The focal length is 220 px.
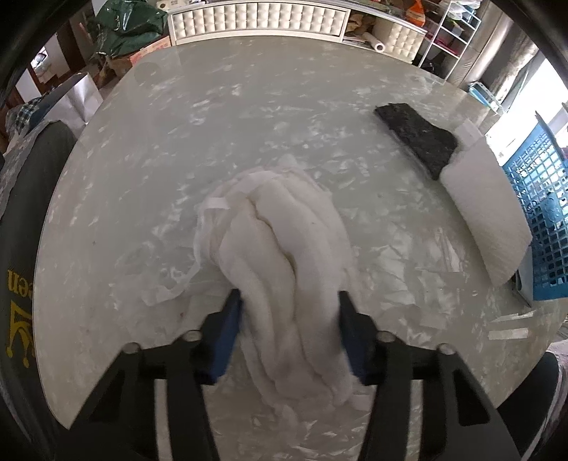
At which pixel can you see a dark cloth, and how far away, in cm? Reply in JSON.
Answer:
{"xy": [416, 137], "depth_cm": 17.3}

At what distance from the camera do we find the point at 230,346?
82 millimetres

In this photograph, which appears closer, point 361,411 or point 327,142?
point 361,411

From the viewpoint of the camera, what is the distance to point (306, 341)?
9.9 centimetres

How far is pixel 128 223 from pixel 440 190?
0.256m

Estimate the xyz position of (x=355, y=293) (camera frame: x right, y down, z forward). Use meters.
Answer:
(0.040, 0.032, 0.119)

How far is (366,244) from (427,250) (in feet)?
0.173

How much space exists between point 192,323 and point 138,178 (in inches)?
4.64

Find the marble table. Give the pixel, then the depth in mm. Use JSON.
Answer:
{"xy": [178, 141], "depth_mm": 151}

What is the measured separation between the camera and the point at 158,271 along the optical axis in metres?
0.118

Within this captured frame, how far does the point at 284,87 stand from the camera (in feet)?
0.603

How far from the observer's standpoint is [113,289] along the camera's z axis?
0.360ft

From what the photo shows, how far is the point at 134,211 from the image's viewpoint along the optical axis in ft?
0.423

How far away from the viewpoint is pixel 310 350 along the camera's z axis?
0.319 ft

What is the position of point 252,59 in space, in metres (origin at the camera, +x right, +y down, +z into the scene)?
(-0.044, -0.227, 0.204)

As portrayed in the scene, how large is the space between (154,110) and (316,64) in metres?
0.201

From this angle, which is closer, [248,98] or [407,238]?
[407,238]

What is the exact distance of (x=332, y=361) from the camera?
3.79 inches

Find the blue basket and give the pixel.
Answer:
(544,212)

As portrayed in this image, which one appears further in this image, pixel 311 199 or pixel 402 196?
pixel 402 196
